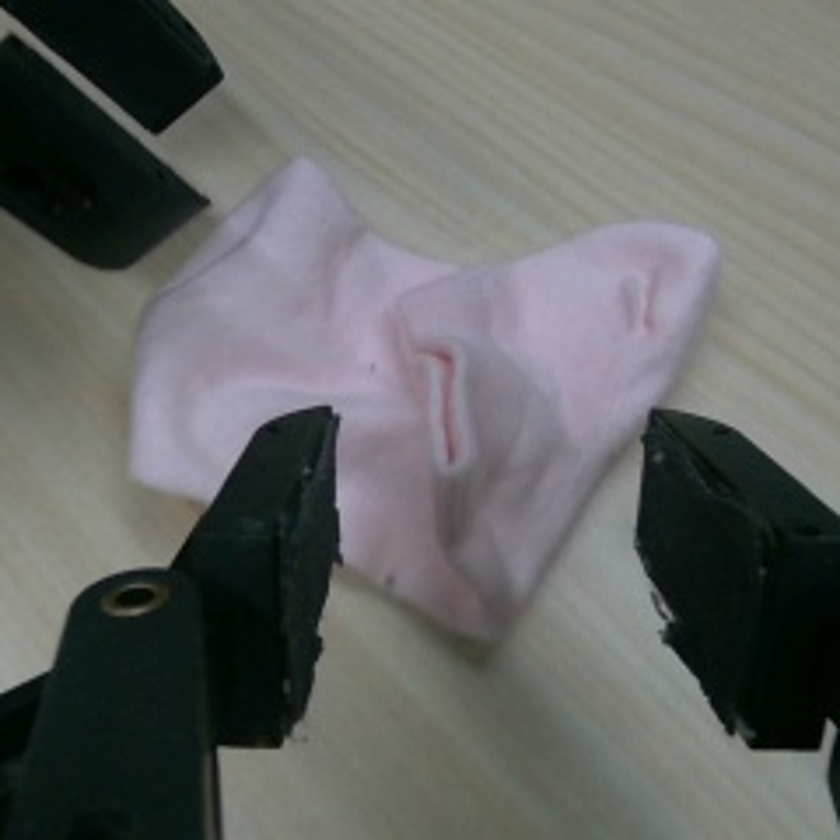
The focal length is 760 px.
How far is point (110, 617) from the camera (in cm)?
6.4
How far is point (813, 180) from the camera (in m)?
0.197
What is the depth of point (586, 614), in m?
0.146
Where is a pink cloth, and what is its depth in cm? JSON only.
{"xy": [491, 369], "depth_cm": 15.7}
